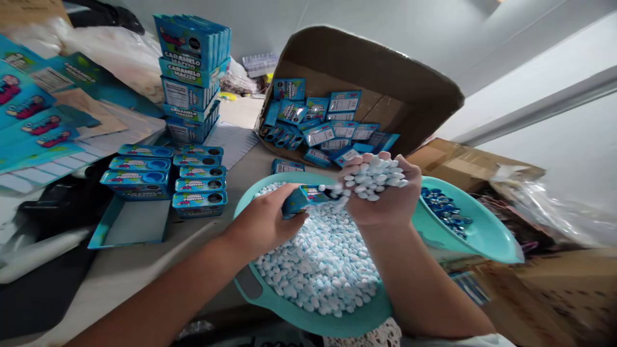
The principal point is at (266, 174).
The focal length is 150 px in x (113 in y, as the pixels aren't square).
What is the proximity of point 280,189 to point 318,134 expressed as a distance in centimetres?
39.0

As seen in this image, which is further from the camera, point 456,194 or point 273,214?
point 456,194

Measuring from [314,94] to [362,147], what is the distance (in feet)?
0.955

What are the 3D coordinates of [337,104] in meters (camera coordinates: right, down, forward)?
(0.238, -0.311, 0.512)

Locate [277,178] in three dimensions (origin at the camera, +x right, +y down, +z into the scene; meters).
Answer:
(0.022, 0.012, 0.316)

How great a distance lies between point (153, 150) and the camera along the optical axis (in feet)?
0.941

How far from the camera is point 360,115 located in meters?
0.572

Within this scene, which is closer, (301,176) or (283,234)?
(283,234)

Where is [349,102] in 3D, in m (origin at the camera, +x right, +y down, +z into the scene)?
(0.277, -0.315, 0.511)

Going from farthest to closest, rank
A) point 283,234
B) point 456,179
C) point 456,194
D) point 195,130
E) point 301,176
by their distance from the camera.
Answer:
point 456,179
point 456,194
point 195,130
point 301,176
point 283,234

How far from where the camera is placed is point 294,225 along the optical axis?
0.656ft

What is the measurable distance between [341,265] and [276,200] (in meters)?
0.202

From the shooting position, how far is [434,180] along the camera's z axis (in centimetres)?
53.9

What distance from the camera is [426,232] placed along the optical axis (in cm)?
42.4

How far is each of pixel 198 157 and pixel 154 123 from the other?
0.158 metres

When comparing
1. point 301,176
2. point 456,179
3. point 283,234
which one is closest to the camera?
point 283,234

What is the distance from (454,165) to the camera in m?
1.049

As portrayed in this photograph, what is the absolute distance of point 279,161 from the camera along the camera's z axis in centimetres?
45.7

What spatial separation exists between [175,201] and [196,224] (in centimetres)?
10.4

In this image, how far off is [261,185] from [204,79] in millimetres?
287

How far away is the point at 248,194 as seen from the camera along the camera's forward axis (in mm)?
265

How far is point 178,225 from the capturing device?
29.4 cm
